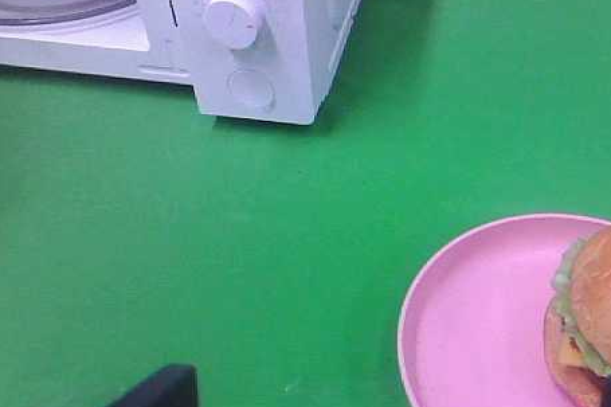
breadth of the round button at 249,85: 0.03 m
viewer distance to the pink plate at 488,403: 0.38 m
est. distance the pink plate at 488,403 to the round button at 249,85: 0.29 m
